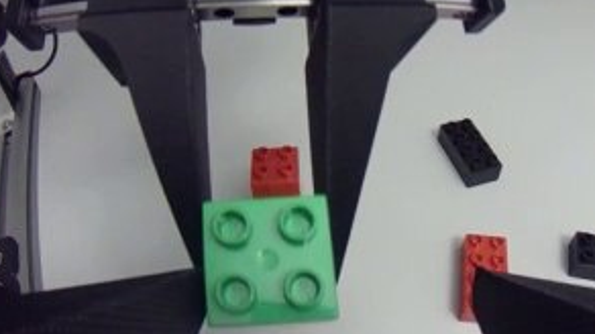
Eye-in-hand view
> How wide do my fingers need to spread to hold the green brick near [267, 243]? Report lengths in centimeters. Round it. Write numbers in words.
Three centimetres.
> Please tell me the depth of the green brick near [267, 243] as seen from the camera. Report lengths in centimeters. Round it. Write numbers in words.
Ten centimetres.
